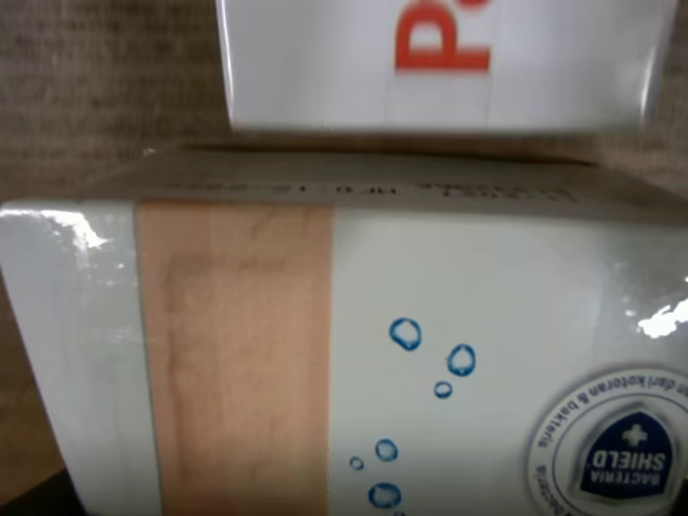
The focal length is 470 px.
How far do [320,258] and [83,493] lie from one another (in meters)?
0.04

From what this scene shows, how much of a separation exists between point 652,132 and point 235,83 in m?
0.07

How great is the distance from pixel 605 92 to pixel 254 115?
4.3 cm

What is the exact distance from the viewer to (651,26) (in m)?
0.05

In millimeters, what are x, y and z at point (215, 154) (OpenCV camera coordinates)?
(-22, -18, 80)

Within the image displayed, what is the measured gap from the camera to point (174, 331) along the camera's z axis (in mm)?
55

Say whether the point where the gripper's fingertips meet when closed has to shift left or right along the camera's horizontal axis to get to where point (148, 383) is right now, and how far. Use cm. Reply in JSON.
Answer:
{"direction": "left", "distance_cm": 3.0}

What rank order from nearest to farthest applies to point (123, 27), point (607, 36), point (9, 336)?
1. point (607, 36)
2. point (123, 27)
3. point (9, 336)

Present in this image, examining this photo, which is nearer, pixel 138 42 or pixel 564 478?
pixel 564 478

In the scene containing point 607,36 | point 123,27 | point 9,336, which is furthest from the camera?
point 9,336

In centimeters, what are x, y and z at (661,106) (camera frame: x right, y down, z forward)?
(5.4, -2.6, 7.4)

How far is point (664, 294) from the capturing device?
0.05 meters

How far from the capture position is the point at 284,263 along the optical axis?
51 mm

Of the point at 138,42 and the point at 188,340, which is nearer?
the point at 188,340

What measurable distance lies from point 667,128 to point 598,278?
0.151 ft

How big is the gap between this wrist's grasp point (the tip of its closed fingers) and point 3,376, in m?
0.08

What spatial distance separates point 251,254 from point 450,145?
0.04 meters

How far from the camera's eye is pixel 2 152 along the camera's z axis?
0.284 ft

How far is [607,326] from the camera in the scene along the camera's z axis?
5.0 cm

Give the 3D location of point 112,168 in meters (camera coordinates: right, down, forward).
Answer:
(-0.041, -0.016, 0.086)

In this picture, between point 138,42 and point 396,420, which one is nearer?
point 396,420

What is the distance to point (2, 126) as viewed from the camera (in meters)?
0.09

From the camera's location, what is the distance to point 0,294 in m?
0.10

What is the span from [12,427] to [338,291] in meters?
0.10

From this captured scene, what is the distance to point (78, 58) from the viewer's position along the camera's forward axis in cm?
8.0

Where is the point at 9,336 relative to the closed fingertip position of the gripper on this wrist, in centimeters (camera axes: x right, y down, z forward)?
(-7.6, -1.8, 0.6)
